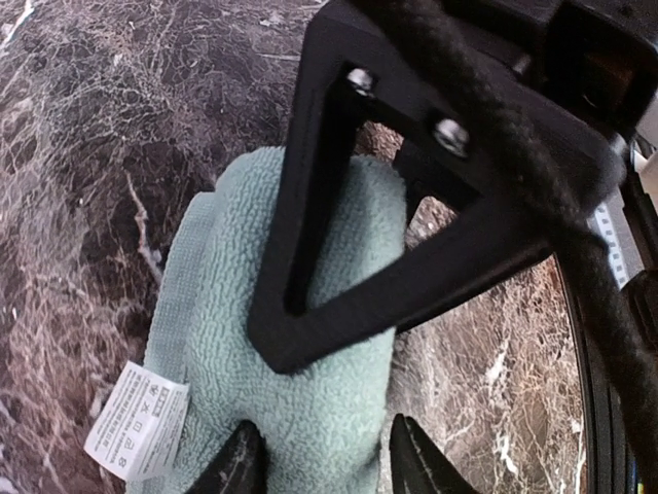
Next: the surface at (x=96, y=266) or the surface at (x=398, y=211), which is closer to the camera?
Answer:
The surface at (x=398, y=211)
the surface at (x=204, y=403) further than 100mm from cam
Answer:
No
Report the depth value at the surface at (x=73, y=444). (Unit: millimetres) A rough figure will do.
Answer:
88mm
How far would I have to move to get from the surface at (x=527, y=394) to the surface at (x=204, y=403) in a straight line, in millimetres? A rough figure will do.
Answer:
167mm
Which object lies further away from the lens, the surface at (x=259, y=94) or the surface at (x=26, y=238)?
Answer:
The surface at (x=259, y=94)
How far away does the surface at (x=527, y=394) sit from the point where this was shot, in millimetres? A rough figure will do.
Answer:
158mm
